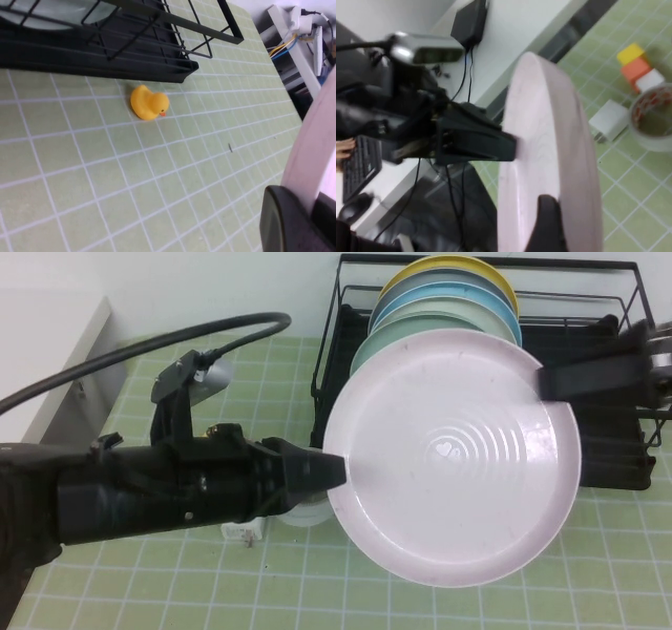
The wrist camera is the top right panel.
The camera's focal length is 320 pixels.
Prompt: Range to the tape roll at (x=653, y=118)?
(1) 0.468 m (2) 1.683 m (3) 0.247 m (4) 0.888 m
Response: 1

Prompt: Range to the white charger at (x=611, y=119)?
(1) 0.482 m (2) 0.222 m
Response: 1

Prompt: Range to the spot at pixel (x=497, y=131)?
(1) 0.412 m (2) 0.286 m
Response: 2

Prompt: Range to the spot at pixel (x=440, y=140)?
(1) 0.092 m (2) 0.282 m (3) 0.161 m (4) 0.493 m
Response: 2

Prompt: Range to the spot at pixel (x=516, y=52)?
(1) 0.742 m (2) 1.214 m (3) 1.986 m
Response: 1

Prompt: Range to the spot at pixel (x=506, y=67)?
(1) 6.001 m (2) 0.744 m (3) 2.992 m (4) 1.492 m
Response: 2

